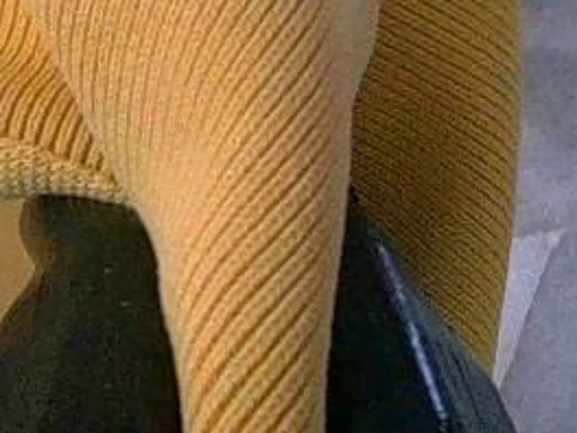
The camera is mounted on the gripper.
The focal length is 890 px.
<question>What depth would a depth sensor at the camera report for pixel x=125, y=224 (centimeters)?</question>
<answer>6.9</answer>
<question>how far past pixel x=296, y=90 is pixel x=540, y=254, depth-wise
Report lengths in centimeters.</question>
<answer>65.8</answer>
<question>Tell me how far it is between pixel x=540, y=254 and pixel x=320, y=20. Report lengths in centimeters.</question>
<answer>68.3</answer>
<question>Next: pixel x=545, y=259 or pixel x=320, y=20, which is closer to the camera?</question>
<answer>pixel x=320, y=20</answer>
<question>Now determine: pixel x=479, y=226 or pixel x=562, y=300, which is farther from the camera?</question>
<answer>pixel x=562, y=300</answer>
